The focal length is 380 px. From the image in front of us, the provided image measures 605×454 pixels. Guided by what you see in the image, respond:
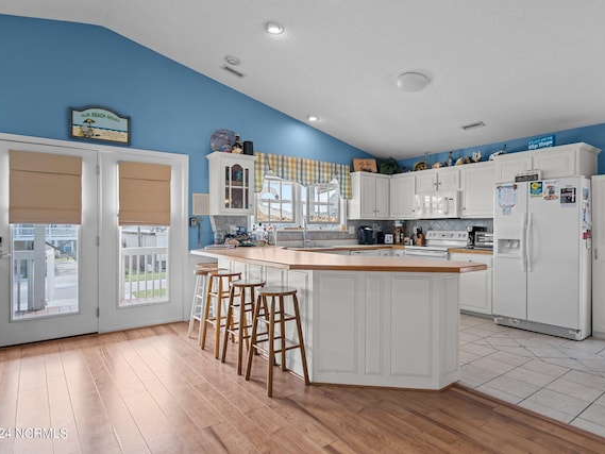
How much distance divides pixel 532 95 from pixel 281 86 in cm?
284

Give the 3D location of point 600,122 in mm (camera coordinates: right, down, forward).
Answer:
(3424, -1198, 4235)

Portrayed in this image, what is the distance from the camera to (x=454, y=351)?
2805 millimetres

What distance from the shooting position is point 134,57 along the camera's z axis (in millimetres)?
4423

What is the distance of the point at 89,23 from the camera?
418 centimetres

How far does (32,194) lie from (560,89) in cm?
541

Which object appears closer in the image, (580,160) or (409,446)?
(409,446)

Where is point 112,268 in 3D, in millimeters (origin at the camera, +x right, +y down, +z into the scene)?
(-2146, 468, 4315)

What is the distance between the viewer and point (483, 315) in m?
4.89

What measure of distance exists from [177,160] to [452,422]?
13.1 feet

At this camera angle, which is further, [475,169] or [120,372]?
[475,169]

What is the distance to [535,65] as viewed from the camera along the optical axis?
3441 mm

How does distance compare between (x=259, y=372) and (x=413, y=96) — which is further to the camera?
(x=413, y=96)

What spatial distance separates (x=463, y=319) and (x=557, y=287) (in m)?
1.22

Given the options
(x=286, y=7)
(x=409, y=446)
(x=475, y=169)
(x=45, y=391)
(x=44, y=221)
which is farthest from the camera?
(x=475, y=169)

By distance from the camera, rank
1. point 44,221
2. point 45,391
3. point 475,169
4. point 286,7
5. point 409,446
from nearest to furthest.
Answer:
point 409,446 < point 45,391 < point 286,7 < point 44,221 < point 475,169

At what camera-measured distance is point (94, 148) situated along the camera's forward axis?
4.19m

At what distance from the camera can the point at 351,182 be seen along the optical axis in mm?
6206

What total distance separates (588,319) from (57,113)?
609 cm

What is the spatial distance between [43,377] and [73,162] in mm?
2177

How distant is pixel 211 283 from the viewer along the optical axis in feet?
12.3

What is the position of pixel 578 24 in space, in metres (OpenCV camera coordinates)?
(2.17, -1.58, 2.89)

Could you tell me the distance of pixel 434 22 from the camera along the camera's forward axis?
316 cm
